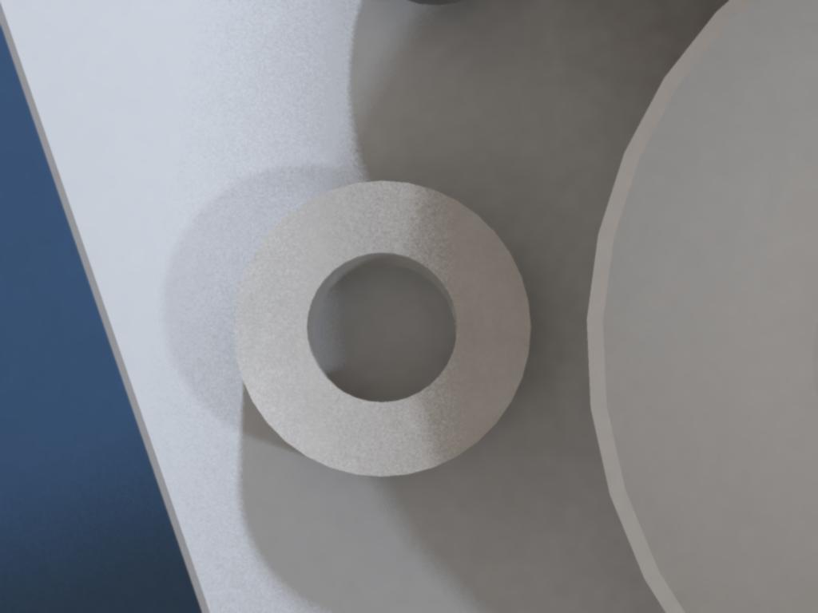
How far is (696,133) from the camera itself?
289mm

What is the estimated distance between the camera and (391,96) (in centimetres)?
32.8

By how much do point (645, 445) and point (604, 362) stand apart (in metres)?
0.03

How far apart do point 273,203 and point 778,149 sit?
0.369 feet

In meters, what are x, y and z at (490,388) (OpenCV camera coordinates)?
(0.017, 0.017, 0.301)

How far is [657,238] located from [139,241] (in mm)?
118

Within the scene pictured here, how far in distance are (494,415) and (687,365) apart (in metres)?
0.04

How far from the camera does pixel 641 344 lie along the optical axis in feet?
0.94

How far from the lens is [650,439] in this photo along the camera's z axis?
0.28m

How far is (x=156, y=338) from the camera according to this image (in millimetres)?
323

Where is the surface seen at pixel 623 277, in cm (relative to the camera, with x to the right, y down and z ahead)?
(4.2, -0.6, 27.8)

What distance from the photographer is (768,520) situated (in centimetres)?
30.3

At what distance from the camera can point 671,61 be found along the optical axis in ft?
1.07

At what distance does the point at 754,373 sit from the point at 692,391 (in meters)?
0.02

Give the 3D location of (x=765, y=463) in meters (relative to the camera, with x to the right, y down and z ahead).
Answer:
(0.077, 0.034, 0.309)

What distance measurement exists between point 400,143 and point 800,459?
0.372ft

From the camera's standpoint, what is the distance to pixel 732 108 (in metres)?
0.29

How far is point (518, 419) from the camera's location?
31.9 centimetres
